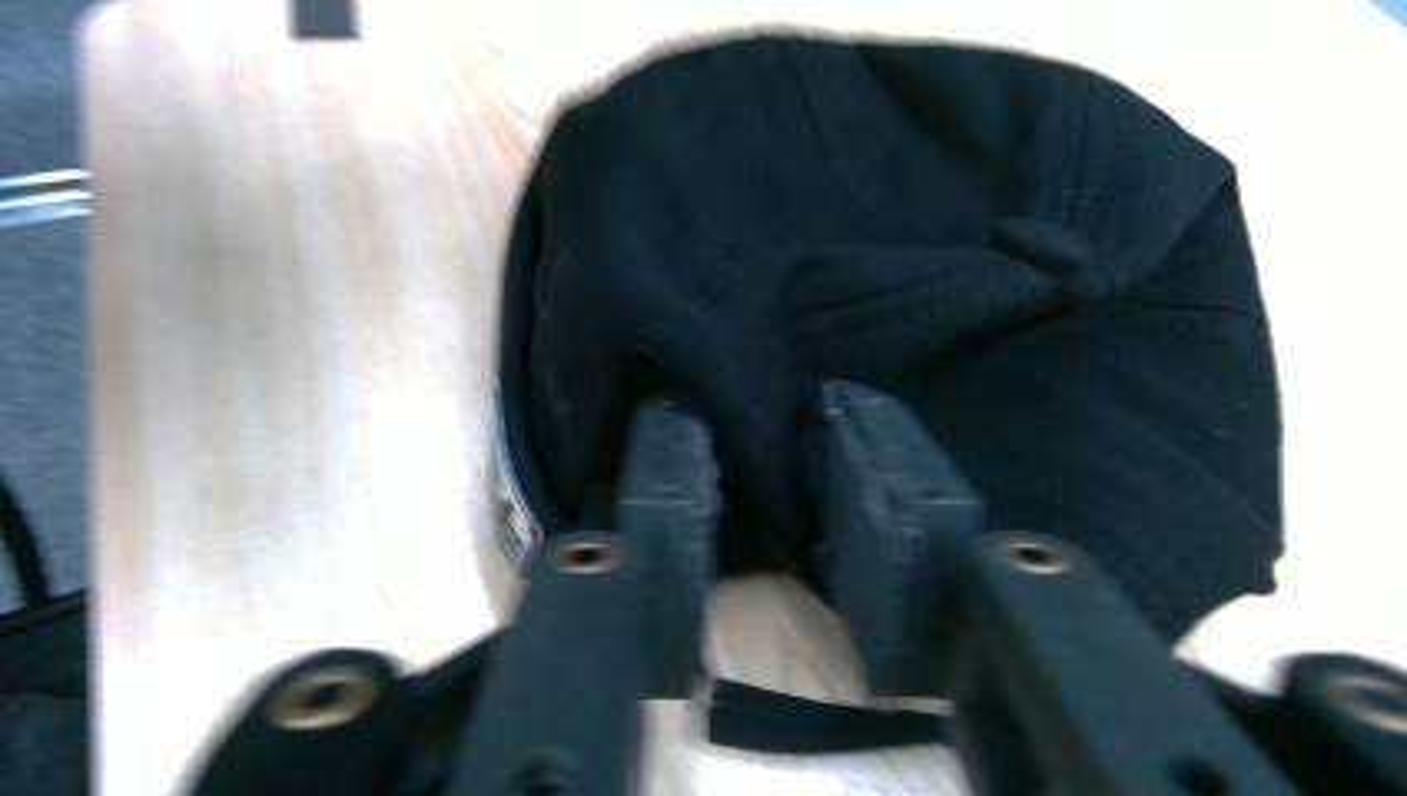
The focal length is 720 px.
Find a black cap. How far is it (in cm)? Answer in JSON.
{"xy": [924, 223], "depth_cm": 16.6}
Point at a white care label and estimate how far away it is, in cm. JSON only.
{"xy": [516, 522], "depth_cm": 14.1}
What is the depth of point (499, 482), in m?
0.161
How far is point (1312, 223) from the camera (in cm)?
27.3
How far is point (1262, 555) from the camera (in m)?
0.124
